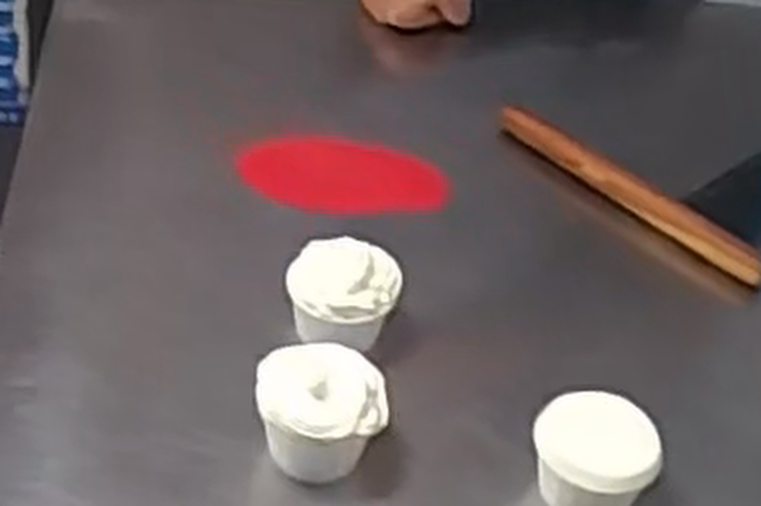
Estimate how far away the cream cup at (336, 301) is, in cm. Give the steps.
Edges: (284, 285), (403, 285)
Real size ≈ 7.3 cm
Apparent size = 403 - 284 = 119 px
Focal length ≈ 1300 px
Depth = focal length * real size / apparent size = 1300 * 7.3 / 119 = 79.7 cm
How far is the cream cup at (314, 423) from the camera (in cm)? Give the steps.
Edges: (321, 343), (321, 485)
Real size ≈ 7.8 cm
Apparent size = 485 - 343 = 142 px
Depth = focal length * real size / apparent size = 1300 * 7.8 / 142 = 71.4 cm
